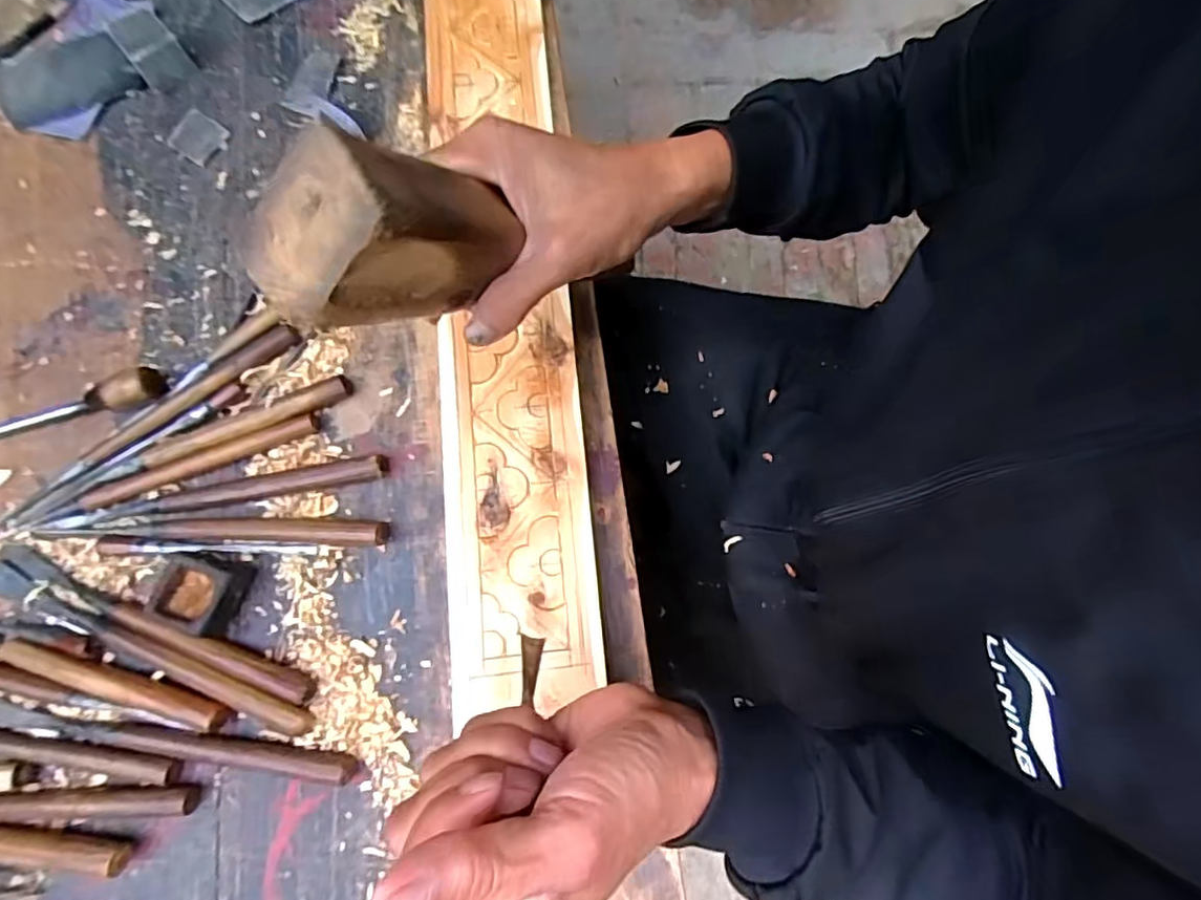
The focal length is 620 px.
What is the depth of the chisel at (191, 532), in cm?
44.4
